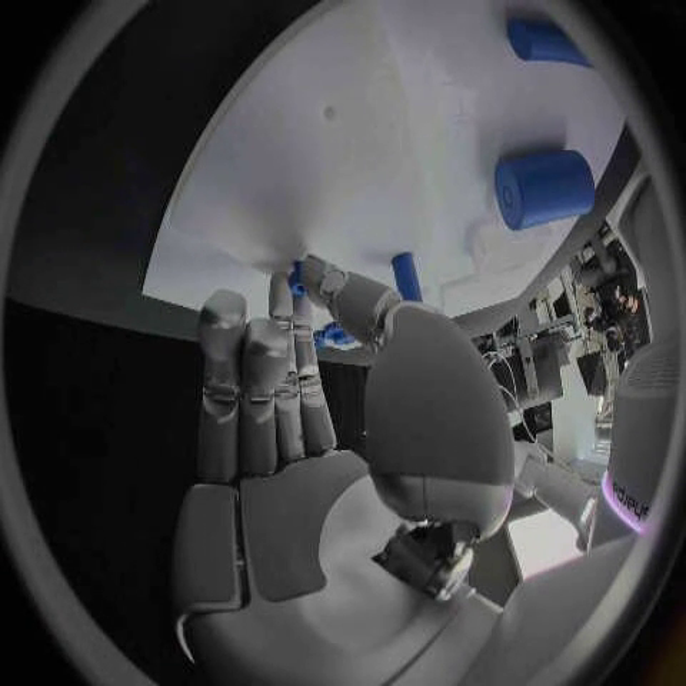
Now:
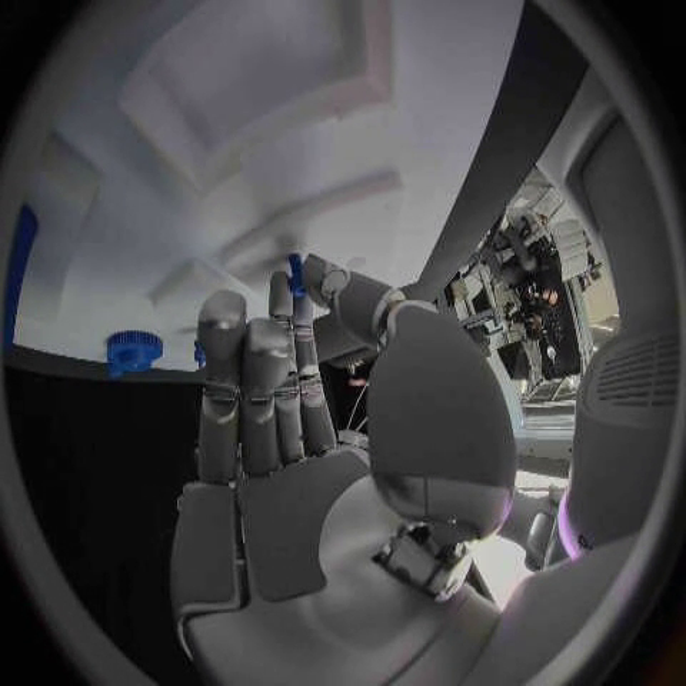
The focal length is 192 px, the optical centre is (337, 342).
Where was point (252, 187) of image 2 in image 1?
[474, 266]
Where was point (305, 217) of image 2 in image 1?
[486, 277]
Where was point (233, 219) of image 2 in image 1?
[459, 274]
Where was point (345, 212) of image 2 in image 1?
[500, 275]
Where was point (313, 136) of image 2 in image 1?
[502, 254]
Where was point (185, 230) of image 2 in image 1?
[439, 276]
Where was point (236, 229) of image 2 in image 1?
[457, 278]
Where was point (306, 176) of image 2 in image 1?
[493, 264]
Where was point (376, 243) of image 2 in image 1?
[504, 283]
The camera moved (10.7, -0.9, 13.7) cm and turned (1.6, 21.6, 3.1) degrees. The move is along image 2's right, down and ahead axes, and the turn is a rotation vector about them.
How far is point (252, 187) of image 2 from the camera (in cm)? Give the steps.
Match in image 1: (474, 266)
Lens distortion: too large to triangulate
Estimated depth ≈ 7.0 cm
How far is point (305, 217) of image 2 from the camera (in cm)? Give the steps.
Match in image 1: (486, 277)
Lens distortion: too large to triangulate
Estimated depth ≈ 9.2 cm
